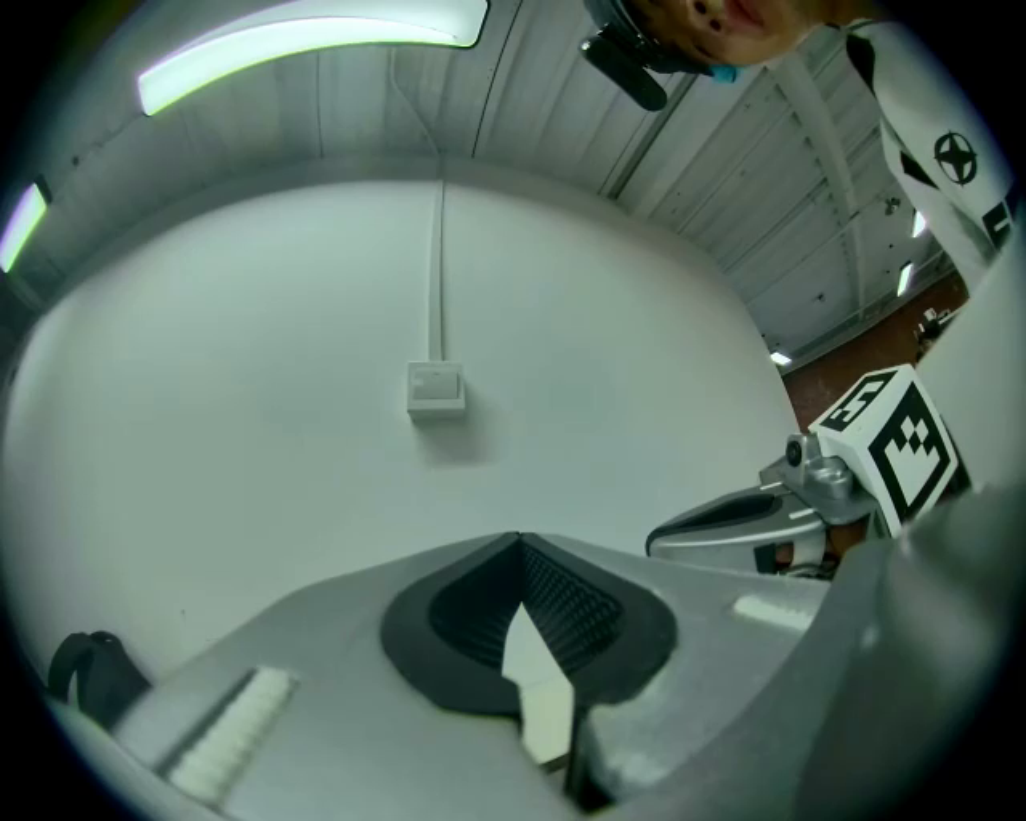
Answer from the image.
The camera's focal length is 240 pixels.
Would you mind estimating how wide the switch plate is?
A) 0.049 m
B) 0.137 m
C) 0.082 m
C
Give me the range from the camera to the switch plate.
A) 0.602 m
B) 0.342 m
B
